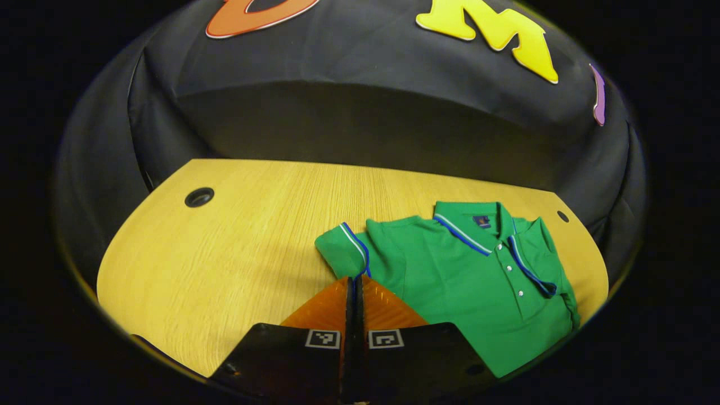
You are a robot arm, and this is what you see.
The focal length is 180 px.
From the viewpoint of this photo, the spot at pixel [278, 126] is 9.3 in away.
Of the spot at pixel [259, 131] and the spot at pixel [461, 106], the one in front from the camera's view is the spot at pixel [461, 106].
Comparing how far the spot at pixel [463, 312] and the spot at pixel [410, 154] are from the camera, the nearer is the spot at pixel [463, 312].
